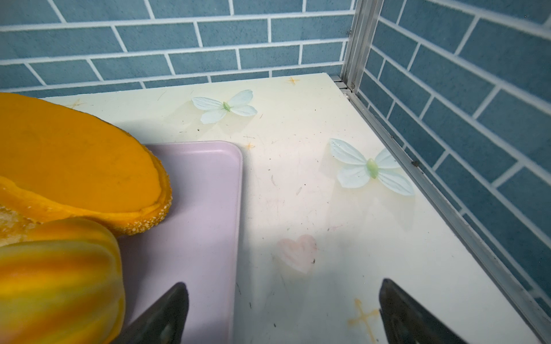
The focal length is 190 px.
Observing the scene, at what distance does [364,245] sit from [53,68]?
1.781 ft

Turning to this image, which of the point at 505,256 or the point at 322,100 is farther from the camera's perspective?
the point at 322,100

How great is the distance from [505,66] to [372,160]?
150mm

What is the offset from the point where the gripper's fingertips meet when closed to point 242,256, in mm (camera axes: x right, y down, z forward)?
(-32, 13, 78)

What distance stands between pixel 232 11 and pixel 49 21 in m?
0.270

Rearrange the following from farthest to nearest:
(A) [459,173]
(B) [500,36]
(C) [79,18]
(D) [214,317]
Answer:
1. (C) [79,18]
2. (A) [459,173]
3. (B) [500,36]
4. (D) [214,317]

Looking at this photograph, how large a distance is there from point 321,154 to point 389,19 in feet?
0.897

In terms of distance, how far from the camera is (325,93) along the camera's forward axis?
0.356 m

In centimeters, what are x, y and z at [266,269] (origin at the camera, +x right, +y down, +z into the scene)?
(-1.2, 7.2, 16.7)

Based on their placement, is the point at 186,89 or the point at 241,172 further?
the point at 186,89

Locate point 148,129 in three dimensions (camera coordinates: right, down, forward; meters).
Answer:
(-0.195, -0.070, 0.286)

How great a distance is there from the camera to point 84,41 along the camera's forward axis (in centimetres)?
31.5

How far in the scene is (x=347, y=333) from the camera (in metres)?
0.141

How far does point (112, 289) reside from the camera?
0.124 m

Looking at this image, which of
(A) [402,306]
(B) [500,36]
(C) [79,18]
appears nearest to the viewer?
(A) [402,306]

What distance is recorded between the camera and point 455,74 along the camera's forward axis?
0.246m

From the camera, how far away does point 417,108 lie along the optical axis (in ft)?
1.006

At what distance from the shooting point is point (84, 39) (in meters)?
0.313

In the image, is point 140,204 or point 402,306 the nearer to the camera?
point 402,306

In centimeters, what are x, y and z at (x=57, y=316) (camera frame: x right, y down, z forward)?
(-10.9, 6.2, 9.5)

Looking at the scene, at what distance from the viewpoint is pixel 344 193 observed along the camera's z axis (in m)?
0.220

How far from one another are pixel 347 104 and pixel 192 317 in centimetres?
34.2

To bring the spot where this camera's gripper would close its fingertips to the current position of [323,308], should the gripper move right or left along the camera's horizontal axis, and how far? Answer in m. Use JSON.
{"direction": "right", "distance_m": 0.034}

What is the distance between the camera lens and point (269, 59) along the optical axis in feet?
1.279

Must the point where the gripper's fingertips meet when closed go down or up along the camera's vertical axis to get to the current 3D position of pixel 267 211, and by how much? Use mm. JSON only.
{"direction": "up", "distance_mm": 20}

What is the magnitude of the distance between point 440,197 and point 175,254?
1.076 feet

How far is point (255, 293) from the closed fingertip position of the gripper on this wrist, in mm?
73
